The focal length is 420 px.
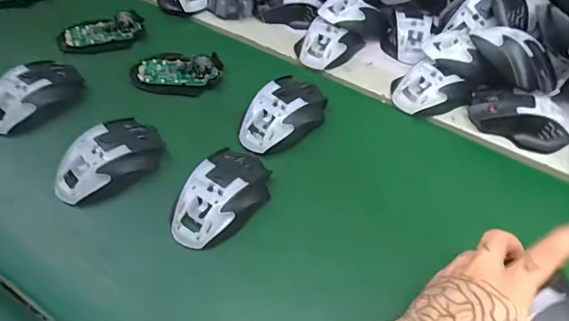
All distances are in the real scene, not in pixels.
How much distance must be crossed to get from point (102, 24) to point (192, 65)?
16.3 centimetres

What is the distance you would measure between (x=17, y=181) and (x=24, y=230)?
70 millimetres

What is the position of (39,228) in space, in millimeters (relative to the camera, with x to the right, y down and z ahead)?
(-245, 68, 423)

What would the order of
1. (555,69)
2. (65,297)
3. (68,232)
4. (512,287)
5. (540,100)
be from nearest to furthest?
1. (512,287)
2. (65,297)
3. (68,232)
4. (540,100)
5. (555,69)

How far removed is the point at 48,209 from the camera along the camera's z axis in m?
0.44

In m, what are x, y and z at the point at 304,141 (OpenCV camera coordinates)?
(0.024, -0.022, 0.497)

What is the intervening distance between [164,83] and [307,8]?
0.23 m

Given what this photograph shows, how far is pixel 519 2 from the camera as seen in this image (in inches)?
20.05

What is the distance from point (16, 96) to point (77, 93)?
6.4 centimetres

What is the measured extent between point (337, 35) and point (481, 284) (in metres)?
0.37

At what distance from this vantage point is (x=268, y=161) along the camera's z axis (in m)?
0.47

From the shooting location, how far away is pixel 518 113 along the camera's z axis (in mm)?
463

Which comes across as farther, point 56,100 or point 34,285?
point 56,100

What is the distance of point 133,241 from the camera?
16.47 inches

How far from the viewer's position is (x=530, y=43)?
0.49 metres

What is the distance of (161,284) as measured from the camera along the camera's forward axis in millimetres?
403

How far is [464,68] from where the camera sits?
0.51 m

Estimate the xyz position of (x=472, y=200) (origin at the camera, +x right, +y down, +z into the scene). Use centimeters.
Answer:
(22.7, 4.8, 51.2)

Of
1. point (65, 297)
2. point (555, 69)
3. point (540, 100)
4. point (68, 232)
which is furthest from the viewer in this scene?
point (555, 69)

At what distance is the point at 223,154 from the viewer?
450 millimetres

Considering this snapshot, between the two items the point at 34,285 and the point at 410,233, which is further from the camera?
the point at 410,233

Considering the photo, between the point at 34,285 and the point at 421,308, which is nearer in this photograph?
the point at 421,308

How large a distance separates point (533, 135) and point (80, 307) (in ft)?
1.60
